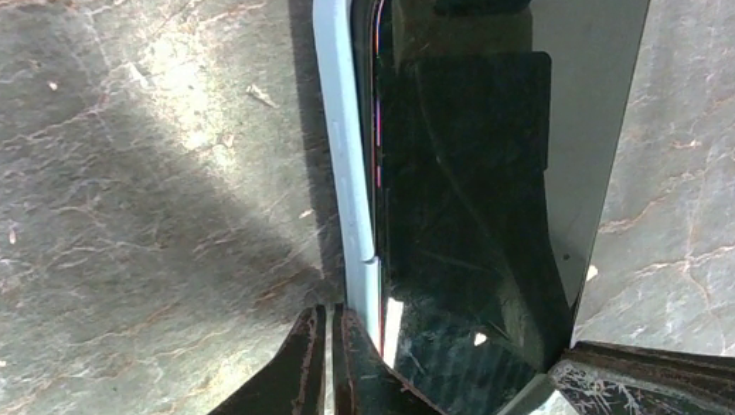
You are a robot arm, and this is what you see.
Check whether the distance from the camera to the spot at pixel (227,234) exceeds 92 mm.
yes
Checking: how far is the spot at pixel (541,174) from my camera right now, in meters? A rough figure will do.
Roughly 0.16 m.
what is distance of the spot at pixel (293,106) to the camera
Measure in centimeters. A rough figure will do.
Approximately 13 cm.
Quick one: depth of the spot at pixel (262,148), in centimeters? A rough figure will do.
Roughly 13 cm from the viewpoint.
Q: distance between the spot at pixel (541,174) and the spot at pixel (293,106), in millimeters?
Roughly 68 mm in a straight line.
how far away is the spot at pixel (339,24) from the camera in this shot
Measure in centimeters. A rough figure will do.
The spot at pixel (339,24) sits about 12 cm away.
